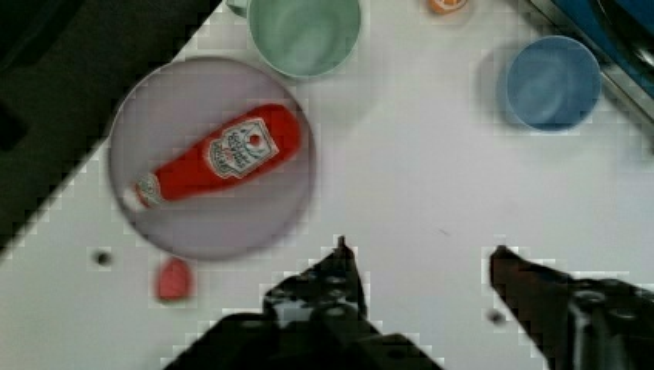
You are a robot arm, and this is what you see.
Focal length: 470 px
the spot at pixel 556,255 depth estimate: 22 inches
